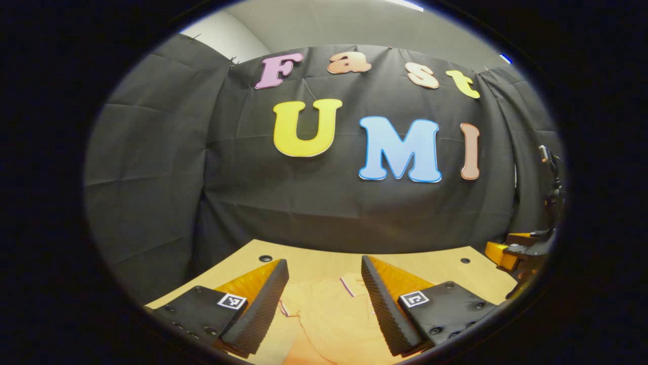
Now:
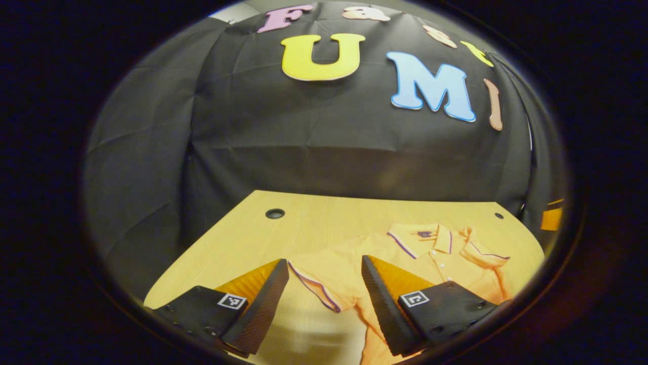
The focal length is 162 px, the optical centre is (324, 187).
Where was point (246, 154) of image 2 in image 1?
[248, 211]
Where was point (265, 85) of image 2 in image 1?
[261, 156]
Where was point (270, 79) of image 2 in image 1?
[265, 151]
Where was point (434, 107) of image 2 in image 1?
[398, 175]
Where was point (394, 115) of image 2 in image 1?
[360, 186]
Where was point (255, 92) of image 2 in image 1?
[255, 161]
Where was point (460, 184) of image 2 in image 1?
[427, 238]
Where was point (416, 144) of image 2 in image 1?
[378, 210]
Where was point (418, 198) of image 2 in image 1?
[382, 252]
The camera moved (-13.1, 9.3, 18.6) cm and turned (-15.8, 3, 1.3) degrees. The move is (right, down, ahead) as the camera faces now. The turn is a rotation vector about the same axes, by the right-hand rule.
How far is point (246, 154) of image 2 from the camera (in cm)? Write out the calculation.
In image 1: (248, 211)
Lens distortion: too large to triangulate
Depth: about 61.4 cm
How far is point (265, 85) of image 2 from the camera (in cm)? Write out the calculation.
In image 1: (261, 156)
Lens distortion: too large to triangulate
Depth: about 51.3 cm
